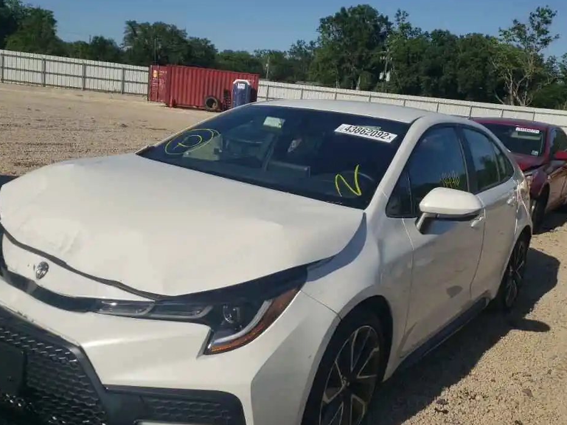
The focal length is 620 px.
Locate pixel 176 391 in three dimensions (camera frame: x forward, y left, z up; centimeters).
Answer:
(218, 38, -63)

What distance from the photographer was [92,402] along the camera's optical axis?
7.08 ft

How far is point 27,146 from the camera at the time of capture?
11.2m

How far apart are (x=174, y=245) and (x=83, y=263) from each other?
35 centimetres

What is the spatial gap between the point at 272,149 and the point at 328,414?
5.31 feet

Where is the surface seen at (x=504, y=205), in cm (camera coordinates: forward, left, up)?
(461, -162, 5)

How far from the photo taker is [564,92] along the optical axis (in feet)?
181

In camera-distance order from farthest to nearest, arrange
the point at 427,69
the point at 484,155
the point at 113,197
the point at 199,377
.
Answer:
the point at 427,69, the point at 484,155, the point at 113,197, the point at 199,377

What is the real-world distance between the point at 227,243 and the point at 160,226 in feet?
0.98

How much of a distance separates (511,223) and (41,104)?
20.8 metres

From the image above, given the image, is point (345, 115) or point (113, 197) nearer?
point (113, 197)

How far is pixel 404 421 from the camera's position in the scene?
335 cm

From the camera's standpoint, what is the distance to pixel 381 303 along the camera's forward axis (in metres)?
2.91

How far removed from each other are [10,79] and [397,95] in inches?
928

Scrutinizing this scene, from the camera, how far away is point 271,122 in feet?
12.9

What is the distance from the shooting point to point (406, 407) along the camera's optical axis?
3.50 metres

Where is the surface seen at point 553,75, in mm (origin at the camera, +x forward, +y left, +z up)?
(56439, -24080, 12241)

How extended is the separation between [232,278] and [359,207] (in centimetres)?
97

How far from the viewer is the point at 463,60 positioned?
67.9 m

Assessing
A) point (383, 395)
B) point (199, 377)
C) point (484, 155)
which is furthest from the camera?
point (484, 155)

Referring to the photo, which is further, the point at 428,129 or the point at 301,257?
the point at 428,129

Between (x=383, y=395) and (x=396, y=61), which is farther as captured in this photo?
(x=396, y=61)

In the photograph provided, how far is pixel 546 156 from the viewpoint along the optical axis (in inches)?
353
